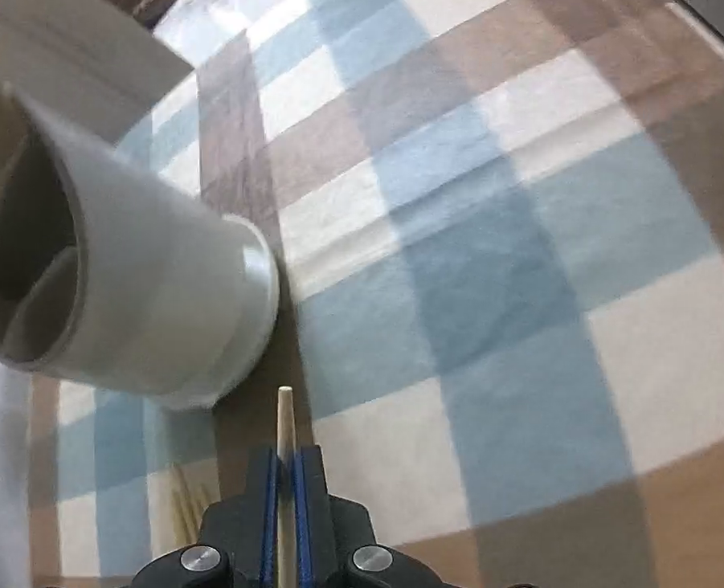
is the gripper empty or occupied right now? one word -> Occupied
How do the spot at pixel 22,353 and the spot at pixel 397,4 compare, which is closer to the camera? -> spot at pixel 22,353
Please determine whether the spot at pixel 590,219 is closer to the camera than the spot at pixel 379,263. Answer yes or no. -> yes
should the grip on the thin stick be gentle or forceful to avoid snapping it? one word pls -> Gentle
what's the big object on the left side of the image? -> It's a whitish cup-like container with an open top.
